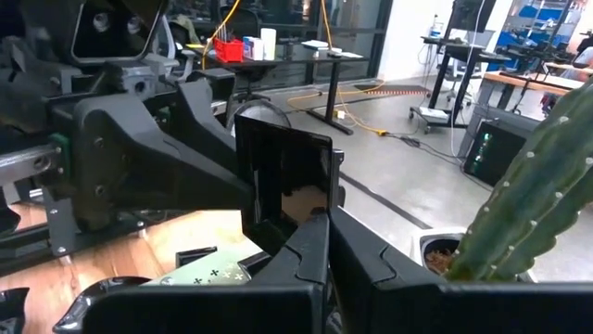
<question>How far is the spot at (x=403, y=225) from me, looking through this camera?</question>
<answer>76.7 in</answer>
<question>Compare the depth of the spot at (x=370, y=109) and the spot at (x=568, y=147). Which is farther?</question>
<answer>The spot at (x=370, y=109)</answer>
<question>what depth is the spot at (x=411, y=216) at</question>
<answer>80.7 in</answer>
<question>Which of the spot at (x=242, y=157) or the spot at (x=312, y=236) is the shorter distance from the camera?</question>
<answer>The spot at (x=312, y=236)</answer>
<question>If you measured straight from the spot at (x=242, y=157) to the spot at (x=403, y=225) with a ruler, what would you get?</question>
<answer>77.6 in</answer>
<question>Range to the spot at (x=567, y=211)?</question>
<answer>9.6 in</answer>
